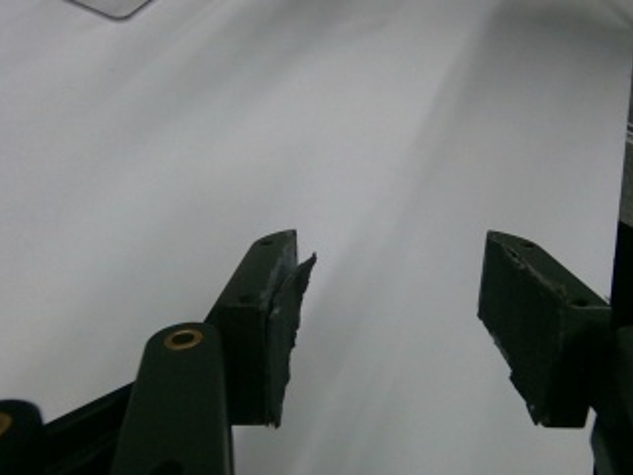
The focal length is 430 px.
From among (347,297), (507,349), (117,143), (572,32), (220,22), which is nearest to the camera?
(507,349)

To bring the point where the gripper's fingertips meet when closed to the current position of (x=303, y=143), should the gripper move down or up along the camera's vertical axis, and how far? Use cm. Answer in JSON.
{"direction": "up", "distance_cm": 6.0}

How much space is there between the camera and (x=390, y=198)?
0.227 metres

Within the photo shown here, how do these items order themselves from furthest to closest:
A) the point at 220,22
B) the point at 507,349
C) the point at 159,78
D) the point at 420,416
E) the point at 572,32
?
1. the point at 572,32
2. the point at 220,22
3. the point at 159,78
4. the point at 420,416
5. the point at 507,349

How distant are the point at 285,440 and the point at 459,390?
7.5 cm

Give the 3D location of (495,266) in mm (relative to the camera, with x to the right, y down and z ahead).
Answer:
(41, 7, 94)

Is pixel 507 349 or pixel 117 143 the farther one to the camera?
pixel 117 143

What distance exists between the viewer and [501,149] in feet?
0.828

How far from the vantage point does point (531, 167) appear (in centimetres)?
24.7

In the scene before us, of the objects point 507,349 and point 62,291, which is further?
point 62,291

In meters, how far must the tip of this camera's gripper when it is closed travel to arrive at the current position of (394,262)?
0.098

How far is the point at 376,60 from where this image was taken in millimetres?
282

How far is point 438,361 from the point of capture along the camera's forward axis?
185mm

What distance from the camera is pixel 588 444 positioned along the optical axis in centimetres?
16.9

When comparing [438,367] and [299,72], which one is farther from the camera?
[299,72]

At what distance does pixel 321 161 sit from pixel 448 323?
10.8 centimetres

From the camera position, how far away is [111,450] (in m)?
0.063

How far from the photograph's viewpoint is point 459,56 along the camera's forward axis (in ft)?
0.962

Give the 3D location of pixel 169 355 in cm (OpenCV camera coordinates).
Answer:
(-2.2, 1.8, 6.6)

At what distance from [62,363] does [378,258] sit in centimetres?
13.9

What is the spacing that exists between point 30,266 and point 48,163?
56 millimetres

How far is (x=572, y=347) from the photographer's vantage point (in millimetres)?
68

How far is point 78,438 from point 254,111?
213 mm

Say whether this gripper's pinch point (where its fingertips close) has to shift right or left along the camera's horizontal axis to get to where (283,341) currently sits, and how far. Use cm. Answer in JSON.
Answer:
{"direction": "left", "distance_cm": 2.6}

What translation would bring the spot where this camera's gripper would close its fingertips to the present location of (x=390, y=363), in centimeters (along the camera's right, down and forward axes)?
(1.3, 4.7, 7.1)

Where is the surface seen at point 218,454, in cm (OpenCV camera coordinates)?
(-1.1, 2.4, 4.9)

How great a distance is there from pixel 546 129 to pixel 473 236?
0.107 meters
